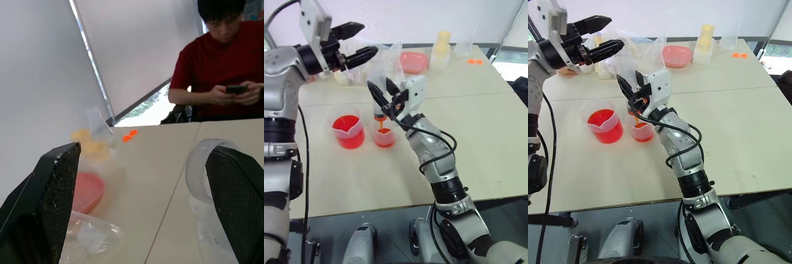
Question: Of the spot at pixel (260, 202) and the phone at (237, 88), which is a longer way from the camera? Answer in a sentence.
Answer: Of the pair the spot at pixel (260, 202) and the phone at (237, 88), the one farther out is the phone at (237, 88).

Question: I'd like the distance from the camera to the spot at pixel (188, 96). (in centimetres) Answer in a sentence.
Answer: The spot at pixel (188, 96) is at a depth of 114.1 cm.

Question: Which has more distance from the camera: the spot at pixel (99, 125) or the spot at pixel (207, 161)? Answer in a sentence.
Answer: As for the spot at pixel (207, 161) and the spot at pixel (99, 125), the farther away is the spot at pixel (99, 125).

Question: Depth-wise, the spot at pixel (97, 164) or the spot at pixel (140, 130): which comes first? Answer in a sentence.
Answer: For the spot at pixel (97, 164) versus the spot at pixel (140, 130), closer to the camera is the spot at pixel (97, 164).

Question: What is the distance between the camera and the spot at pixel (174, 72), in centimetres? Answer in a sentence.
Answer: From the lens, the spot at pixel (174, 72) is about 121.9 cm away.

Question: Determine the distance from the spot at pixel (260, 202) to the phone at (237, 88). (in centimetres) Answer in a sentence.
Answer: The segment joining the spot at pixel (260, 202) and the phone at (237, 88) has a length of 90.3 cm.

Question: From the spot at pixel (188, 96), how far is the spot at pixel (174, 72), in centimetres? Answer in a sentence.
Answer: distance from the spot at pixel (188, 96) to the spot at pixel (174, 72) is roughly 17.7 cm

